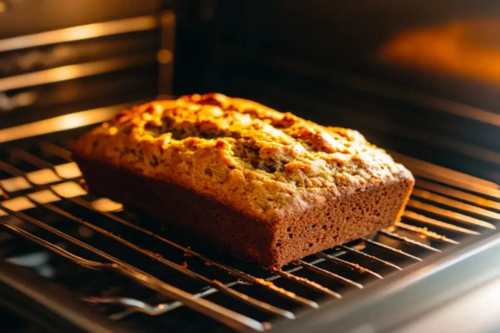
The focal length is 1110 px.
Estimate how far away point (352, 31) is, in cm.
88.0
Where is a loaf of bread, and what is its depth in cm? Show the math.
Pixel: (246, 176)
Endpoints: (76, 146), (403, 204)
Size in pixels = sqrt((403 - 76)^2 + (204 - 146)^2) = 332 px
True size: about 21.0 cm
Depth = focal length * true size / size in pixels = 1110 * 21.0 / 332 = 70.2 cm
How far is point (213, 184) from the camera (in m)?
0.677
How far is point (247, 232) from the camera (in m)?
0.669
